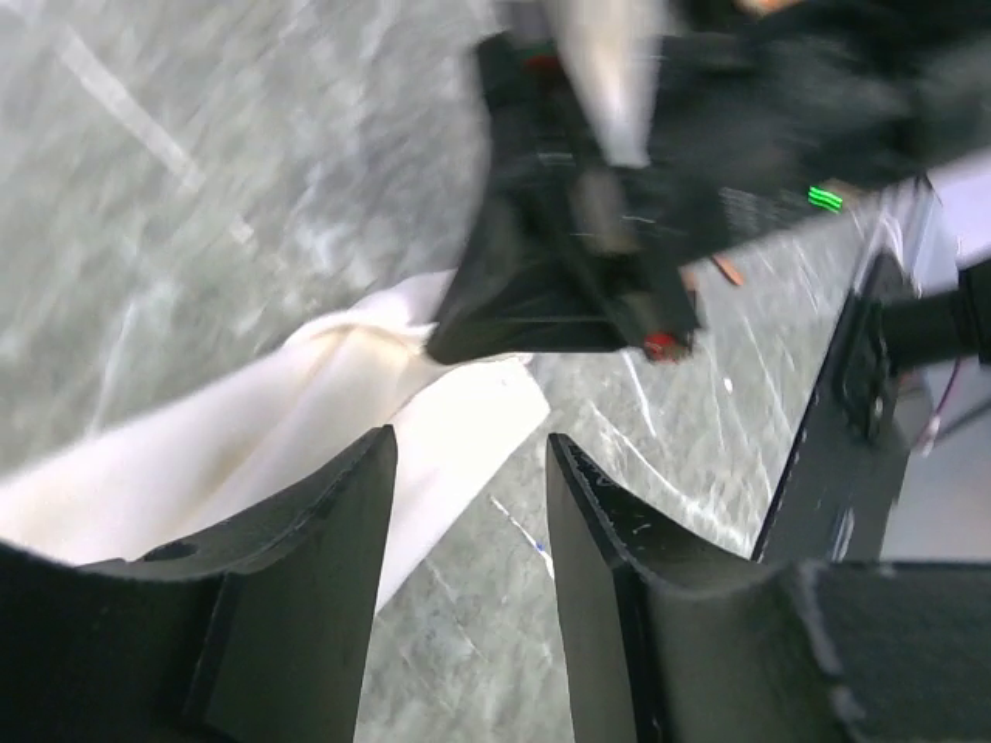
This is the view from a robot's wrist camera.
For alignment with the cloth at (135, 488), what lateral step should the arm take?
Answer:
10.6 centimetres left.
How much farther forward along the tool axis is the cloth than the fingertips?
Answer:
Close to 0.9 centimetres.
